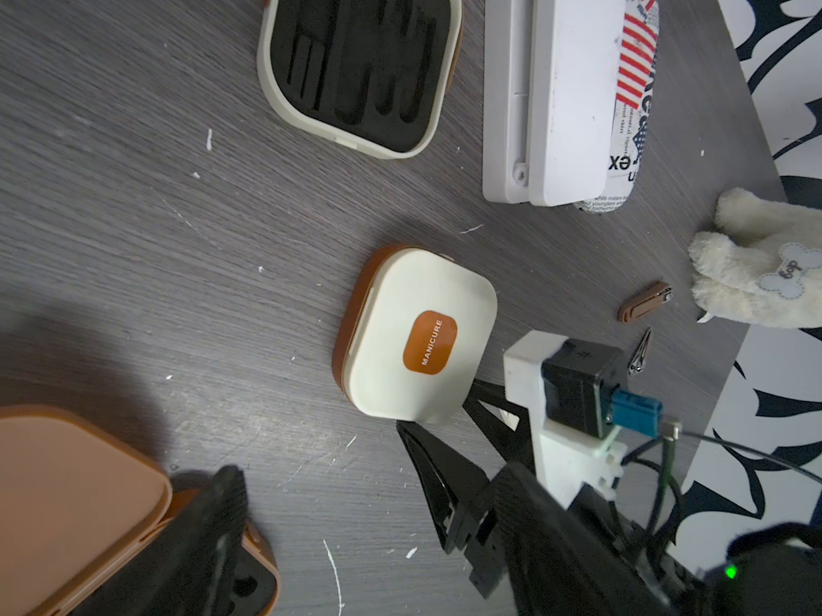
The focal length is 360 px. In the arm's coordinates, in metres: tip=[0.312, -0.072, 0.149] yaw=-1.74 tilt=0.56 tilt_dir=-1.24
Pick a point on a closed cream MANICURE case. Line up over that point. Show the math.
Closed cream MANICURE case: pixel (418, 337)
Going straight down, the gripper lands at: (253, 334)
Gap right in the picture ≈ 0.097 m
Gap up in the picture ≈ -0.009 m
Picture right, in the arm's axes = (cos(yaw), sin(yaw)) = (cos(-1.74), sin(-1.74)) = (-0.168, -0.986)
Picture up, in the arm's axes = (-sin(yaw), cos(yaw)) = (0.986, -0.168)
Move = gap right × picture right + gap up × picture up = 0.097 × (-0.168, -0.986) + (-0.009) × (0.986, -0.168) = (-0.025, -0.094) m
Goal = tip + move = (0.312, -0.072) + (-0.025, -0.094) = (0.287, -0.166) m
Distance to move = √((-0.025)² + (-0.094)²) = 0.097 m
Already lined up (within 0.02 m)? 0.097 ≥ 0.02, so no
